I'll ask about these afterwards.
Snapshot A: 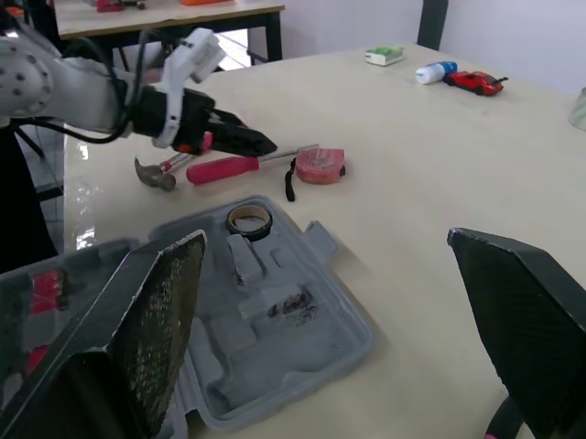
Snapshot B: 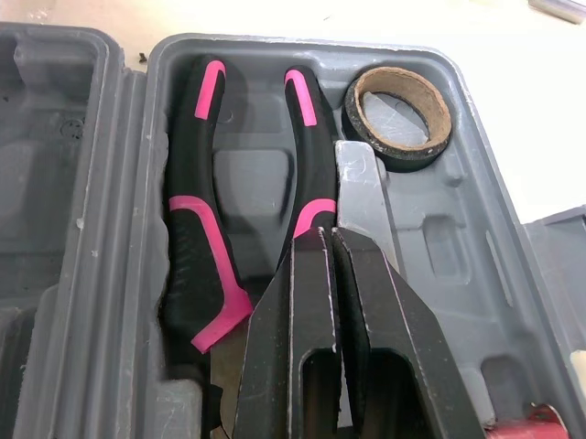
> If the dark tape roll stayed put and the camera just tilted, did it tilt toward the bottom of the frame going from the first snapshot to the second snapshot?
yes
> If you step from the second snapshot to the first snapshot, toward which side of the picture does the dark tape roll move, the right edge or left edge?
left edge
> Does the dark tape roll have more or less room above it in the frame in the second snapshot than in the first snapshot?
less
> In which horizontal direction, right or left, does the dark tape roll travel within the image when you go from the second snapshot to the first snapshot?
left
